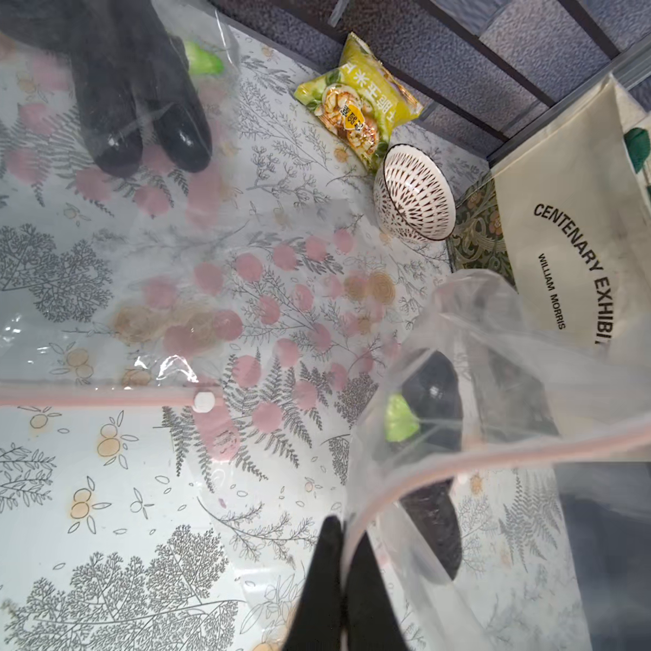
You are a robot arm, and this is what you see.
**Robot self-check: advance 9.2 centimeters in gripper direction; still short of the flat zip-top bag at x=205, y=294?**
Yep.

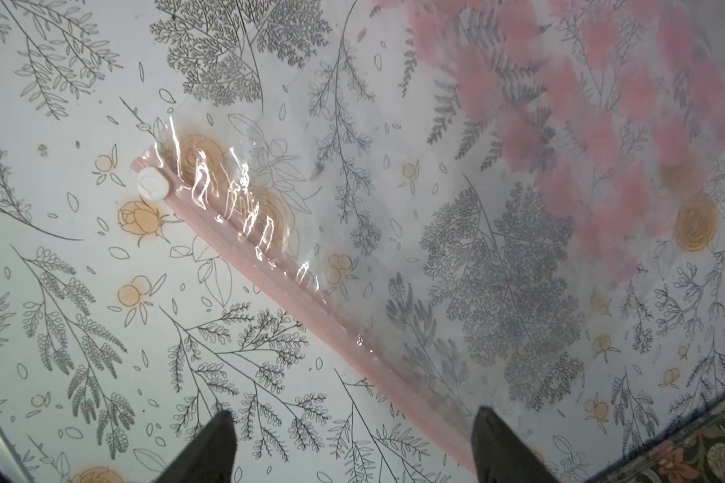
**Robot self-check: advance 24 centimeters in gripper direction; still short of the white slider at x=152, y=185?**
Nope.

